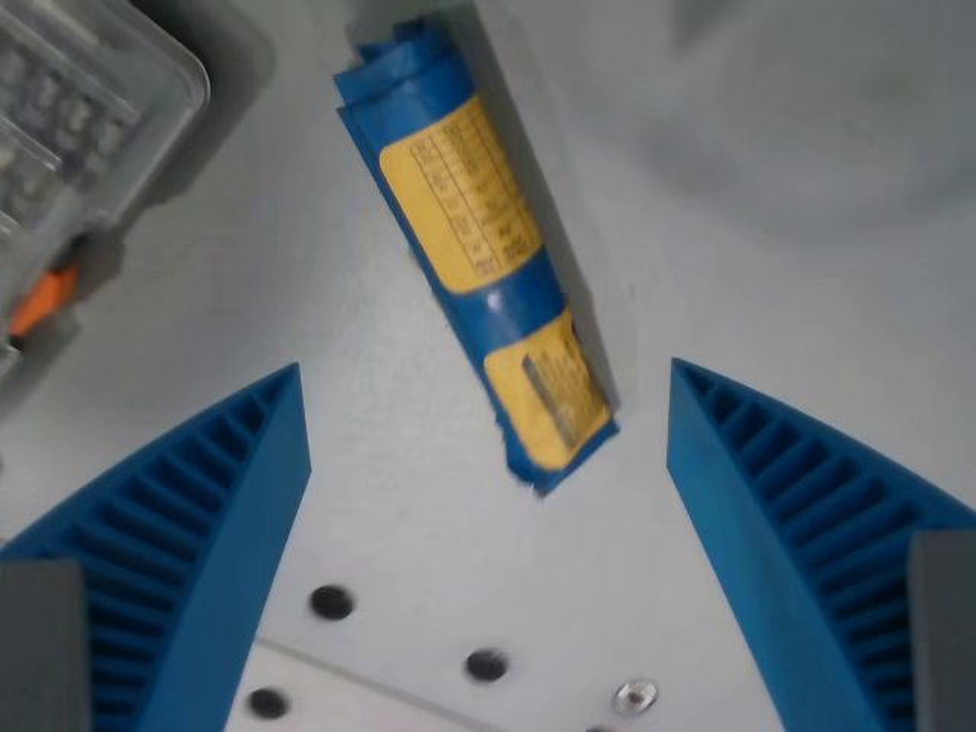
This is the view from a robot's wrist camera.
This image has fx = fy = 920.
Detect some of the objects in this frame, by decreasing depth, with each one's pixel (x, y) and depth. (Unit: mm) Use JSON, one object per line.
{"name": "metal screw", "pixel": [636, 696], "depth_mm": 389}
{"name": "clear plastic organizer box", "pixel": [95, 96], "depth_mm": 261}
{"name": "blue rolled plastic packet", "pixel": [414, 113], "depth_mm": 257}

